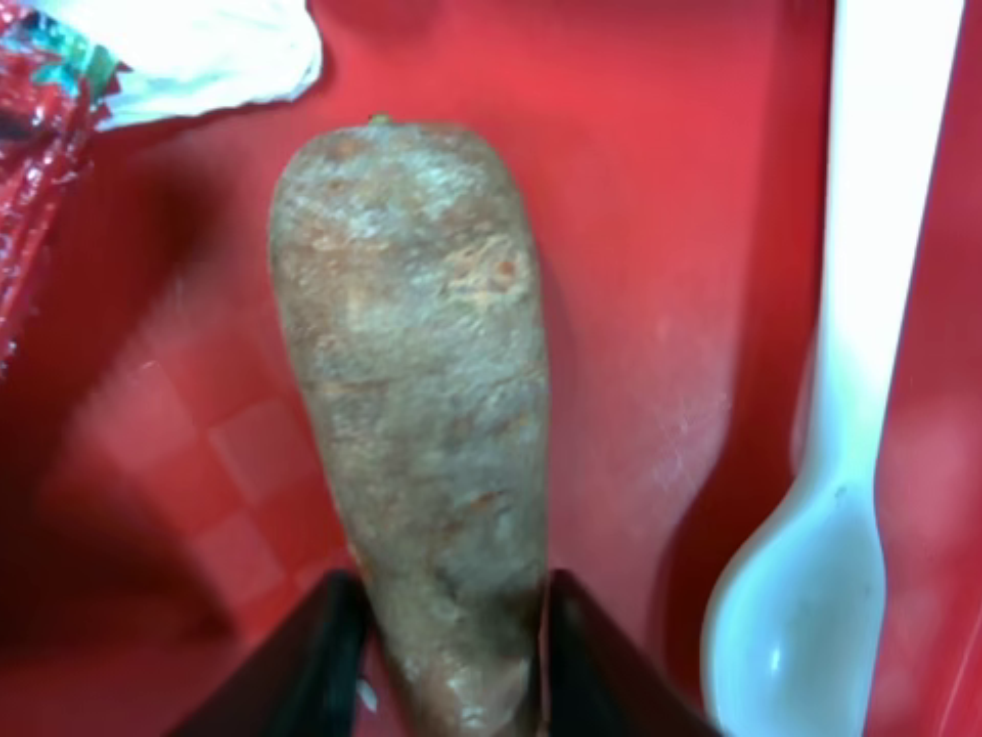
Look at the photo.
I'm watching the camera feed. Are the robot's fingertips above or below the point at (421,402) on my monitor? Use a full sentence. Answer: The robot's fingertips appear below the point at (421,402) in the photo.
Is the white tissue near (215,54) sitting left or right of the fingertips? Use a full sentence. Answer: To bring the tool in line with the white tissue near (215,54), nudge it left.
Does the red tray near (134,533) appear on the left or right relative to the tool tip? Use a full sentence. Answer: Relative to the end effector, the red tray near (134,533) falls on the left.
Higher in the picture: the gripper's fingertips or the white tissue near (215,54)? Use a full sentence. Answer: In the picture, the white tissue near (215,54) appears higher than the gripper's fingertips.
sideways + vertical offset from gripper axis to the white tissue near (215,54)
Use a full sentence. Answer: To center the white tissue near (215,54) on the tool axis, the gripper moves 0.031 m to the left and 0.071 m up.
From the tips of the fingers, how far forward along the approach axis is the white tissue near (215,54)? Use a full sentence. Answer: Depth-wise, along the approach, the white tissue near (215,54) lies in front of the fingers by 0.026 m.
